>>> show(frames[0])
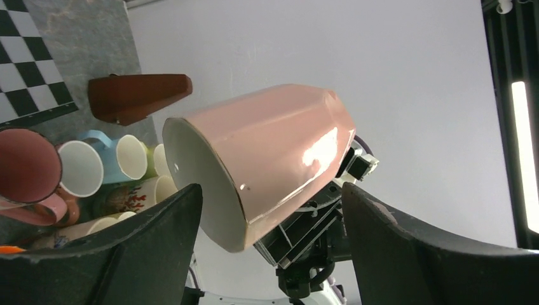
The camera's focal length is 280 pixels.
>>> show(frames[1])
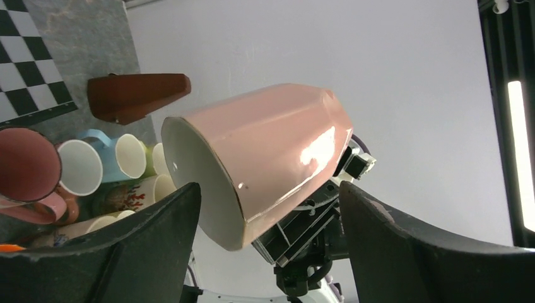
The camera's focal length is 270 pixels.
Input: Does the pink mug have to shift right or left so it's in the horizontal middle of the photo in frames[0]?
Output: right
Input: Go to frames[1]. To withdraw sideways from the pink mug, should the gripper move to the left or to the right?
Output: right
